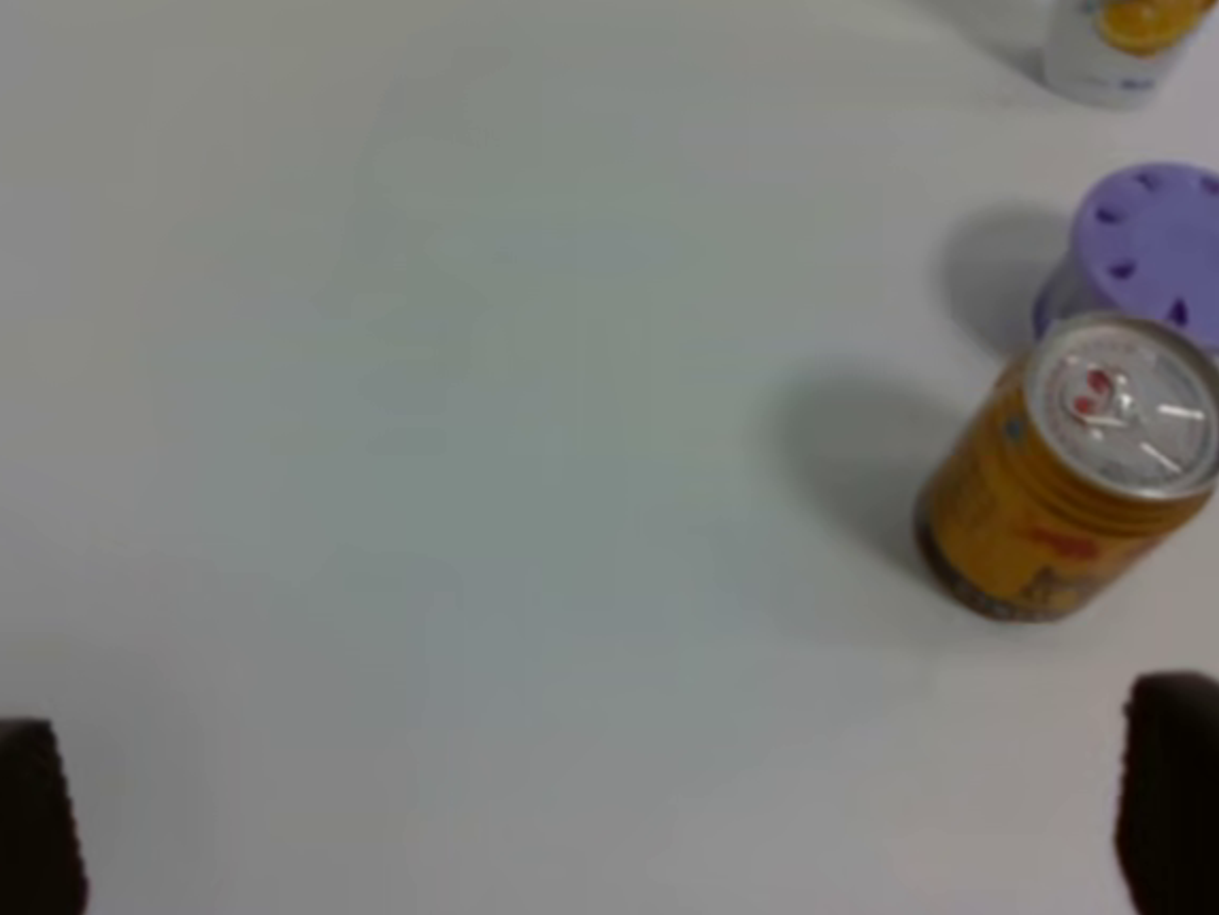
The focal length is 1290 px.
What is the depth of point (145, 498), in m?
0.413
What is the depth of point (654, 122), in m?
0.526
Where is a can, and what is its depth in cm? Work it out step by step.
Pixel: (1088, 454)
Endpoints: (939, 576), (1204, 355)
Size in pixels = sqrt((1204 - 939)^2 + (576 - 355)^2) = 345 px
Real size ≈ 10.3 cm
Distance = focal length * real size / size in pixels = 1290 * 10.3 / 345 = 38.5 cm
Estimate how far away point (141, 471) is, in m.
0.418
